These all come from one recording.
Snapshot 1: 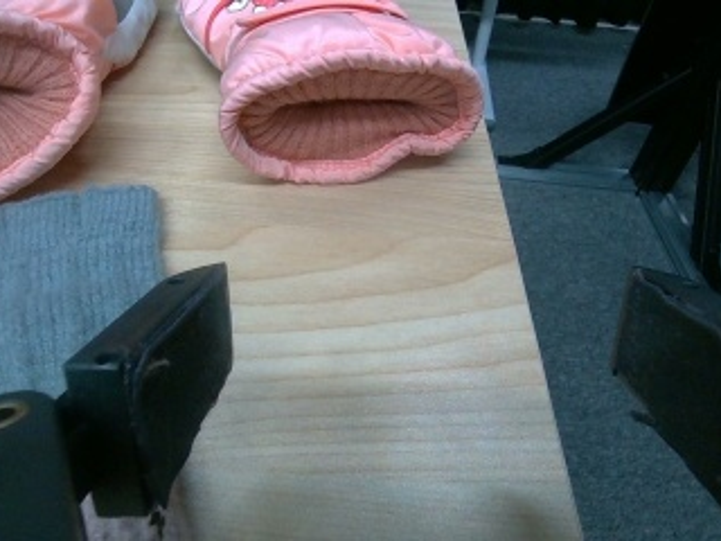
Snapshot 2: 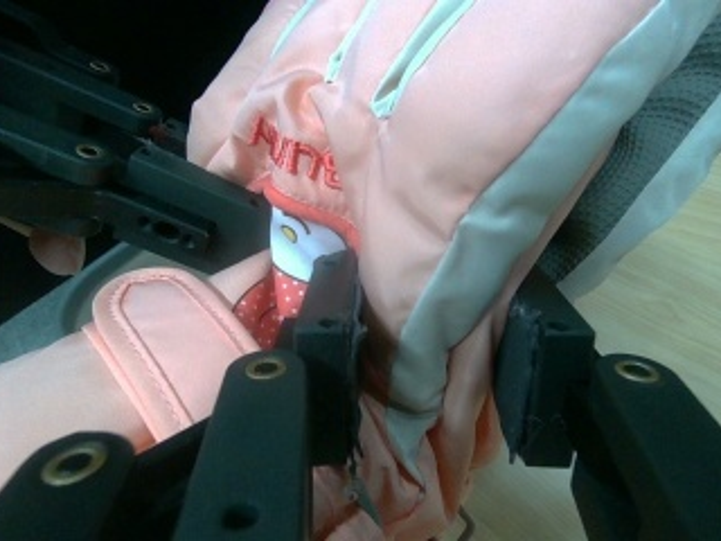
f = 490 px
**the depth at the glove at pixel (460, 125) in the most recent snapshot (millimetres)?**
The depth is 70 millimetres.

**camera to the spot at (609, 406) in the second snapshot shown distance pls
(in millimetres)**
The depth is 61 millimetres.

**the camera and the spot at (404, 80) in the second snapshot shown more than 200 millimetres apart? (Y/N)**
N.

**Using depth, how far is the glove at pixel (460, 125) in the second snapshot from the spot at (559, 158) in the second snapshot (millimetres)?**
About 15 millimetres, straight-line.

